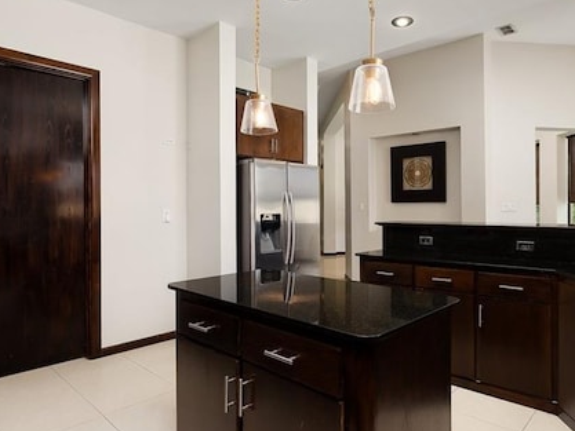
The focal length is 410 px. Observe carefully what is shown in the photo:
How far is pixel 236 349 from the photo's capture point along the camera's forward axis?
5.49ft

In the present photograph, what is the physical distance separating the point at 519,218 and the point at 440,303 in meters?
4.23

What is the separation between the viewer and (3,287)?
134 inches

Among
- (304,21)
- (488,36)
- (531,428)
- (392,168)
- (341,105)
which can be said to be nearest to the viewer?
(531,428)

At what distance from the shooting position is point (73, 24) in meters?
3.67

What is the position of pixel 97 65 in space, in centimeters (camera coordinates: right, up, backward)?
(-165, 132, -379)

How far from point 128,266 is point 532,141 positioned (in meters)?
5.03

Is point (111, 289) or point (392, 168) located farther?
point (392, 168)

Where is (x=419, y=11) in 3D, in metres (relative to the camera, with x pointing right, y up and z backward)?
(1.23, 1.88, -3.72)

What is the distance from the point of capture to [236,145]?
13.5 ft

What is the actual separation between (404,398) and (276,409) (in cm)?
46

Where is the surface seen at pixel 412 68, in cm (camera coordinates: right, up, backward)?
(177, 207, -566)

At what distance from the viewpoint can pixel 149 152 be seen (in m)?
4.09

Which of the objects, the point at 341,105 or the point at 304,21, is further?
the point at 341,105

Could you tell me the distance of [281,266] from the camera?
169 inches

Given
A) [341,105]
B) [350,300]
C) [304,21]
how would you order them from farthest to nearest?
[341,105] → [304,21] → [350,300]

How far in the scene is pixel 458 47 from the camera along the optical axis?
16.8 ft

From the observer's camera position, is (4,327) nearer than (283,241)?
Yes

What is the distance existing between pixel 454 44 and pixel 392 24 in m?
1.67

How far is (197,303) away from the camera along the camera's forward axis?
1.90 metres

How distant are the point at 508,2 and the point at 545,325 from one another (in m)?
2.83

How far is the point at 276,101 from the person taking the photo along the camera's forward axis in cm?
530

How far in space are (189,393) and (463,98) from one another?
4768 millimetres
